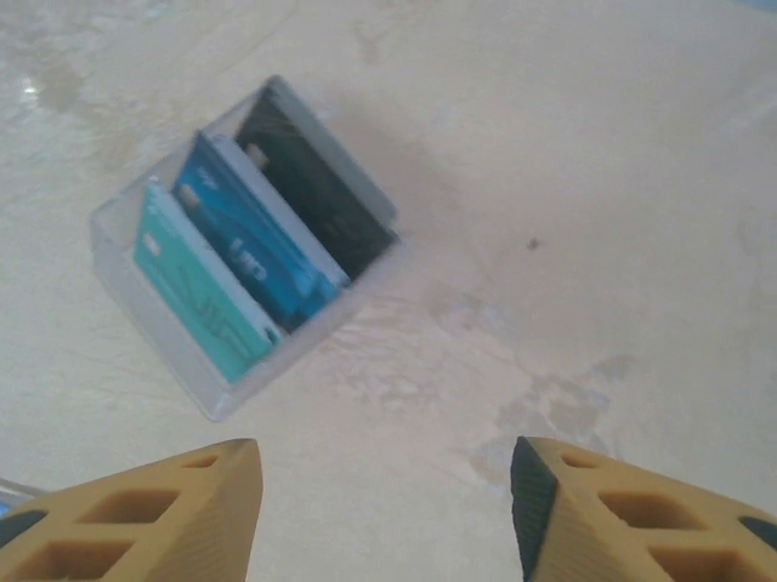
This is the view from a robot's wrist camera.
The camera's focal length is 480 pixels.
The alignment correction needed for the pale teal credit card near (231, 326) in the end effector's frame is 0.071m left and 0.039m down.
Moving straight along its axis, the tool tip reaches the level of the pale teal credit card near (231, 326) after 0.113m.
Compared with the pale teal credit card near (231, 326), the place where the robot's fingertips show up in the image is lower.
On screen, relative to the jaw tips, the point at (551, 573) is lower.
